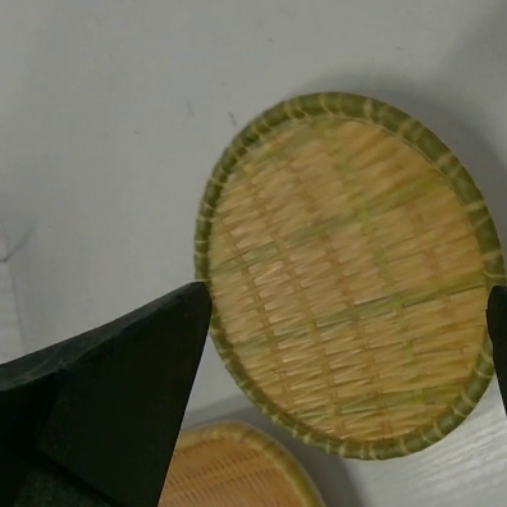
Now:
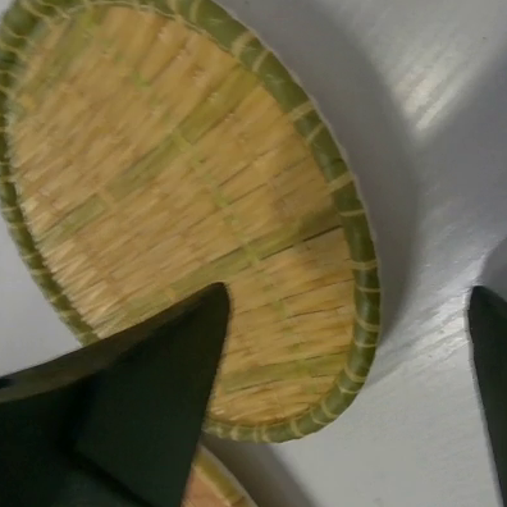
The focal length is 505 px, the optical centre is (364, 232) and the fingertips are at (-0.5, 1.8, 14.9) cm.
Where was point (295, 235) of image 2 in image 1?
[440, 290]
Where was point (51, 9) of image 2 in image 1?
[302, 114]
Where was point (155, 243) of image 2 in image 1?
[311, 285]
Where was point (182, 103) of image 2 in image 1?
[375, 187]
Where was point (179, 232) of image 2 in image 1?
[335, 279]
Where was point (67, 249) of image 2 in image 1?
[234, 279]
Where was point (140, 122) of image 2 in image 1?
[333, 195]
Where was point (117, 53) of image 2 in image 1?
[337, 148]
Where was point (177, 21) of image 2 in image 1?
[396, 137]
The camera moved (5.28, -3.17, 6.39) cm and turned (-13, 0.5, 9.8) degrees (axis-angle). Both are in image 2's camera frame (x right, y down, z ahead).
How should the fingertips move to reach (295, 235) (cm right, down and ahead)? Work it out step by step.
Same point in image 1: (440, 290)
Lens distortion: small
Without the rotation = (440, 290) rotated by (13, -0.5, -9.8) degrees = (435, 162)
Shift in x = 435 - 295 = 140 px
Pixels from centre = 435 - 364 = 71 px
Depth = (focal length * move right - pixels from centre * move ahead) / shift = (505 * 5.28 - 71 * 6.39) / 140 = (2666.4 - 453.69) / 140 = 2212.71 / 140 = 15.8 cm
Right of the camera = (x - centre x) * depth / focal length = (295 - 364) * 15.8 / 505 = -2.2 cm
Down from the camera = (y - centre y) * depth / focal length = (235 - 232) * 15.8 / 505 = 0.1 cm
From the fingertips = (right, down, depth) - fingertips = (-2.2, 0.1, 15.8) - (-0.5, 1.8, 14.9) = (-1.7, -1.7, 0.9) cm
Is that point where the fingertips would close? no
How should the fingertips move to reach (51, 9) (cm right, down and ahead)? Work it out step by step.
Same point in image 1: (302, 114)
Lens distortion: small
Without the rotation = (302, 114) rotated by (13, -0.5, -9.8) degrees = (261, -1)
Shift in x = 261 - 51 = 210 px
Pixels from centre = 261 - 364 = -103 px
Depth = (focal length * move right - pixels from centre * move ahead) / shift = (505 * 5.28 - (-103) * 6.39) / 210 = (2666.4 - (-658.17)) / 210 = 3324.57 / 210 = 15.8 cm
Right of the camera: about -9.9 cm
Down from the camera: about -7.1 cm
From the fingertips = (right, down, depth) - fingertips = (-9.9, -7.1, 15.8) - (-0.5, 1.8, 14.9) = (-9.4, -8.9, 0.9) cm
Is that point where the fingertips would close? no
